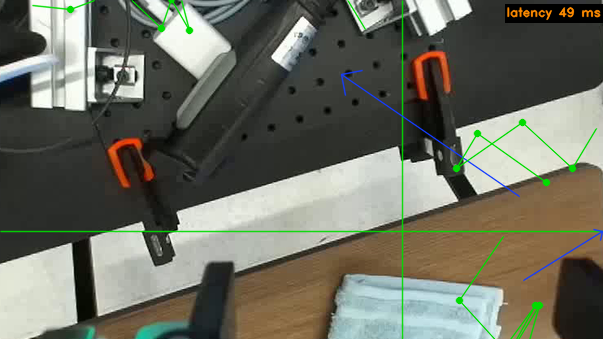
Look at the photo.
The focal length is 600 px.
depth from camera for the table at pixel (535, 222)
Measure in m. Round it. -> 0.60 m
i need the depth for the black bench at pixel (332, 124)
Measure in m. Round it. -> 0.54 m
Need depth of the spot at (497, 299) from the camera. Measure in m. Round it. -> 0.60 m
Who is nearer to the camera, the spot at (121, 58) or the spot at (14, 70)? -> the spot at (14, 70)
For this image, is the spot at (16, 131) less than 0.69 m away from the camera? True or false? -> true
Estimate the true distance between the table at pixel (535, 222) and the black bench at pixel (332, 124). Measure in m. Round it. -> 0.23 m
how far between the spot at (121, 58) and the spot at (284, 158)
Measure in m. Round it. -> 0.16 m
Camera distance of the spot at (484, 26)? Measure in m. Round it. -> 0.54 m
